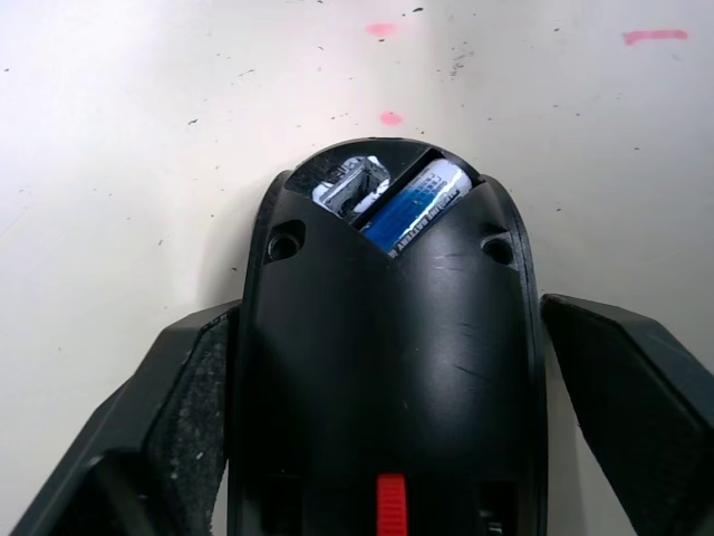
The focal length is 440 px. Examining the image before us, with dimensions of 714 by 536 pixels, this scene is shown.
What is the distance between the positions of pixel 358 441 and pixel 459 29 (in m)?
0.133

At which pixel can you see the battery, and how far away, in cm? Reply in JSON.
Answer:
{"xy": [414, 201], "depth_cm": 9.3}

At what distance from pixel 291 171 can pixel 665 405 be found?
8.3 cm

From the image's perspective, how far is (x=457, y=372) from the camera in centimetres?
8.0

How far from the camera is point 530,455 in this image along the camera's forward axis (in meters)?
0.076

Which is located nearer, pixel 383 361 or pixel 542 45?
pixel 383 361

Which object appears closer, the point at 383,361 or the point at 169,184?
the point at 383,361

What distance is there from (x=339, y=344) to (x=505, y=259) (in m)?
0.039

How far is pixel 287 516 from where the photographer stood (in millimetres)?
73

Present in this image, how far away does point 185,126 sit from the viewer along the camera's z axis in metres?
0.132

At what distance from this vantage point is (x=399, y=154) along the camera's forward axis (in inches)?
3.89

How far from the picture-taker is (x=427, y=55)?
0.141m

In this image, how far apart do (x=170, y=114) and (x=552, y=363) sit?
127mm

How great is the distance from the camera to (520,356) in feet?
0.268

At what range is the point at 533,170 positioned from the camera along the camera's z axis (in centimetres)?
12.4

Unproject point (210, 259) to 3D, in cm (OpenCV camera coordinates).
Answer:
(-3.9, -0.2, 11.5)

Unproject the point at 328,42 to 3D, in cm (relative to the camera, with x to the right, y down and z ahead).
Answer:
(-1.0, -7.3, 14.3)

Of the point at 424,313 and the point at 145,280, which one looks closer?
the point at 424,313
